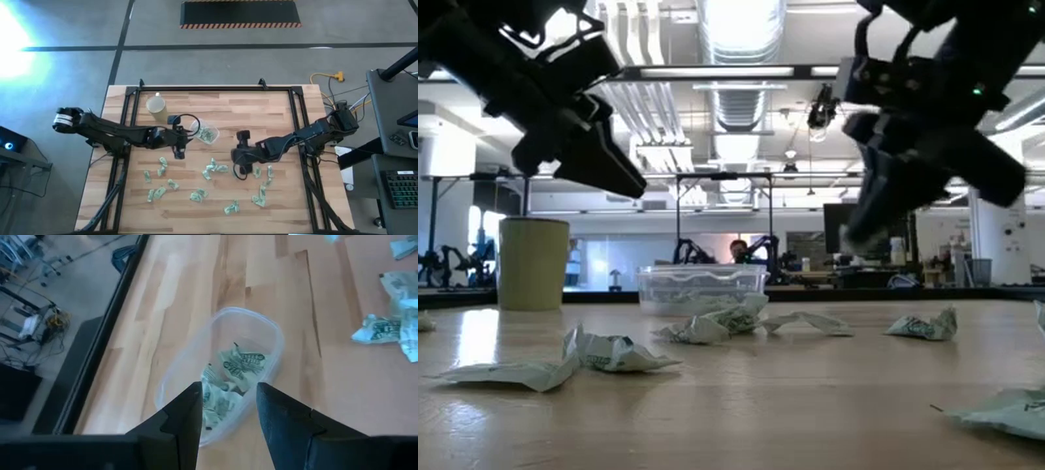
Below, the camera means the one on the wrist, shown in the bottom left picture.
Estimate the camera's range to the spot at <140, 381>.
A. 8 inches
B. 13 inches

B.

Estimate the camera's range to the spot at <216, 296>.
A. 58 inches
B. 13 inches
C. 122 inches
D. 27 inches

B.

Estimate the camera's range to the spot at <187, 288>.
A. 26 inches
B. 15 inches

B.

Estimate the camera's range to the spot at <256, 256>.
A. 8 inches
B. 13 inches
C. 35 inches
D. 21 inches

B.

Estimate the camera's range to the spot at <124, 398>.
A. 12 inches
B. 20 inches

A.

